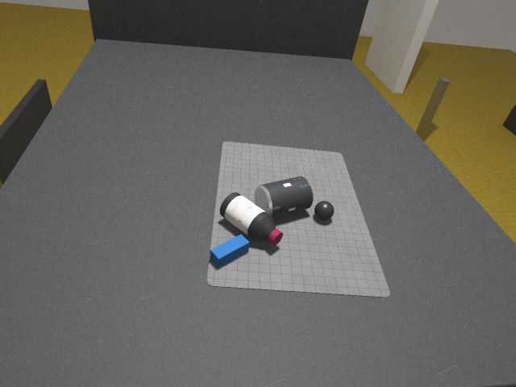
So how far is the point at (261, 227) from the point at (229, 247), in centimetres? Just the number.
7.3
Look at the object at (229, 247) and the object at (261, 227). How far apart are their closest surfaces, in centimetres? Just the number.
1.1
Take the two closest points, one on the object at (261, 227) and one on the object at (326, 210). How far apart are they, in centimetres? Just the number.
11.0
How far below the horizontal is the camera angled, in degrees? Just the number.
39
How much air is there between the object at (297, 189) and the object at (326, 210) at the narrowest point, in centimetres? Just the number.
0.9
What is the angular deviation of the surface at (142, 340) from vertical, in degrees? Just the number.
90
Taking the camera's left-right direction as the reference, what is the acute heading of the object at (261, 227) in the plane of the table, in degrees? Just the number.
42
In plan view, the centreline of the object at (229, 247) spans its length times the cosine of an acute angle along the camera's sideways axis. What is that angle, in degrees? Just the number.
41
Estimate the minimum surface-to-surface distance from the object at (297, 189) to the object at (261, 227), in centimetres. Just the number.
0.8
